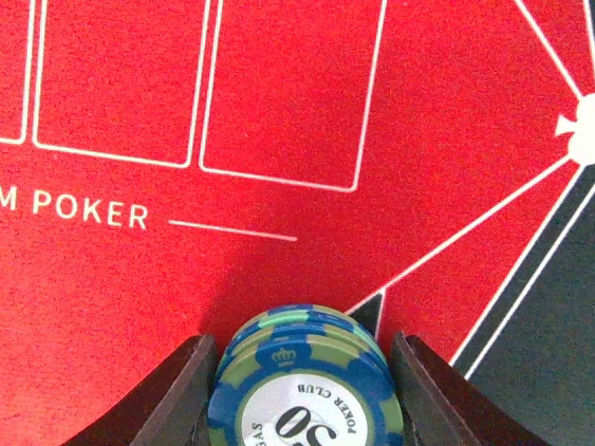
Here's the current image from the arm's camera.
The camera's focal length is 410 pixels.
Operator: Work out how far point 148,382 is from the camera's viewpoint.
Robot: 2.7 inches
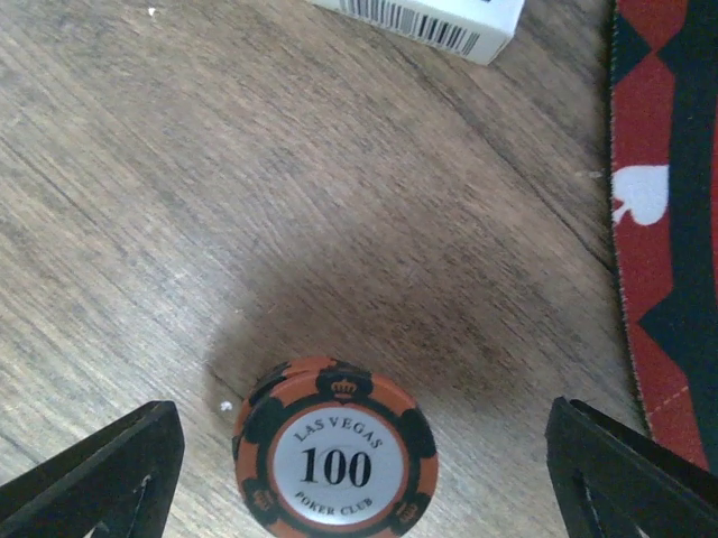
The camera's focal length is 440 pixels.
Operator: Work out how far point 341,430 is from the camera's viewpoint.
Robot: 3.5 inches
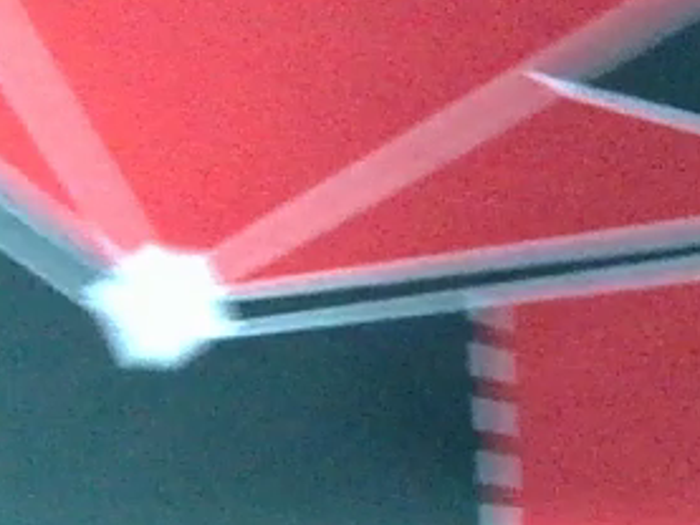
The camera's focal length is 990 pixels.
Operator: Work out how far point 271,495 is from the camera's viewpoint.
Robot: 5.6 inches
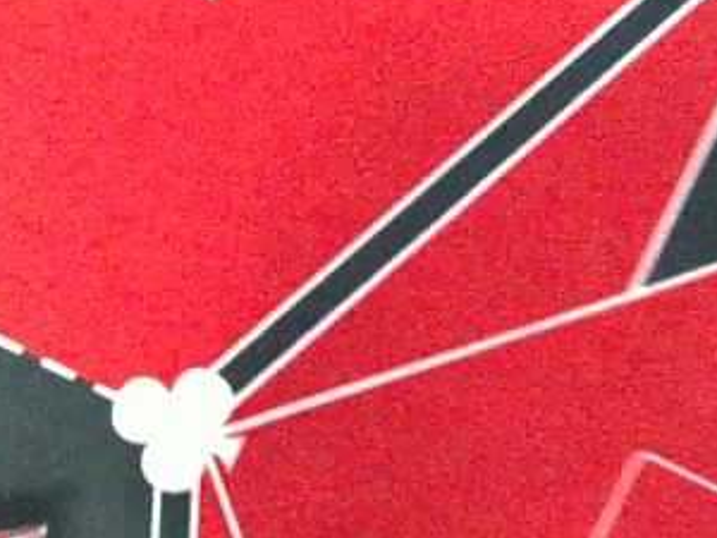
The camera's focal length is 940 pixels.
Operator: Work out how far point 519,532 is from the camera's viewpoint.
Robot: 4.8 inches
